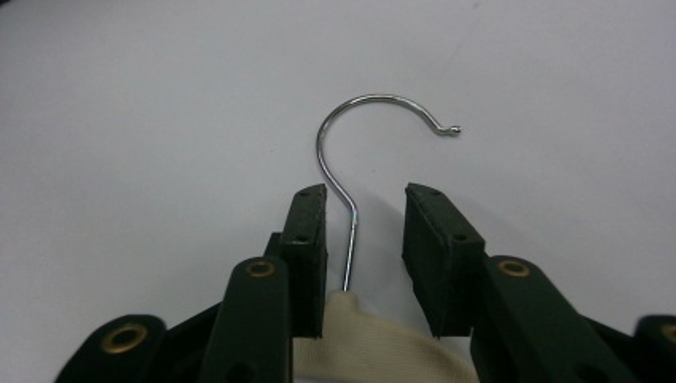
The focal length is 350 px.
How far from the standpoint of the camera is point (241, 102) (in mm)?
139

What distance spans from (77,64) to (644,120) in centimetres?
23.2

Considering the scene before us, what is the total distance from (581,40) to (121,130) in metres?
0.193

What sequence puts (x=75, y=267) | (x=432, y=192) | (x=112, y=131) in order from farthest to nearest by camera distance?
(x=112, y=131) → (x=75, y=267) → (x=432, y=192)

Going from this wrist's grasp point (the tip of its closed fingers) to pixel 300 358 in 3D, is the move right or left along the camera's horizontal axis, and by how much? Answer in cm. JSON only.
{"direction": "left", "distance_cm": 1.9}

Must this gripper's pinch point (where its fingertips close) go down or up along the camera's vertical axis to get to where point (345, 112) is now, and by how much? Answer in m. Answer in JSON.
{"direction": "up", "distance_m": 0.037}

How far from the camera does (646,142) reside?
12.5cm

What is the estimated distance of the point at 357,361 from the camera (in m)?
0.096

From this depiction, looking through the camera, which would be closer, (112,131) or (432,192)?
(432,192)

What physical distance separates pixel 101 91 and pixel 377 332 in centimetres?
14.4

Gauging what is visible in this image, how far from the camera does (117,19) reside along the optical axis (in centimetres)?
16.1

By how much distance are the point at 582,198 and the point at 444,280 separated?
0.257 feet

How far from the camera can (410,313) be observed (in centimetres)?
10.3

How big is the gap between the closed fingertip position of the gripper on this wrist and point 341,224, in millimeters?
9

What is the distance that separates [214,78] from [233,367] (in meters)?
0.127

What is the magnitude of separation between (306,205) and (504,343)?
50 mm

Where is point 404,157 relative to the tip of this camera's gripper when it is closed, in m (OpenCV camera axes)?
(0.015, -0.019, 0.013)

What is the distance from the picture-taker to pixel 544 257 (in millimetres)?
109

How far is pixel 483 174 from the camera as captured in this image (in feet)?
0.400

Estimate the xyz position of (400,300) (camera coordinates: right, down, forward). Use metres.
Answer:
(0.019, 0.033, 0.105)

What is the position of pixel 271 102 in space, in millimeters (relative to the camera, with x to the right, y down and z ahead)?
(-26, -35, 138)

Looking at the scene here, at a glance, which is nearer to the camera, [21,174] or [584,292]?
[584,292]

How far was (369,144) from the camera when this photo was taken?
0.422 feet

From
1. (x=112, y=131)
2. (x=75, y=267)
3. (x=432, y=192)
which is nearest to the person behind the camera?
(x=432, y=192)

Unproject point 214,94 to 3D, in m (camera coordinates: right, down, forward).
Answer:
(-0.050, -0.039, 0.141)

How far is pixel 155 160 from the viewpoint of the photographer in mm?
129

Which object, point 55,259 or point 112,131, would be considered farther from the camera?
point 112,131
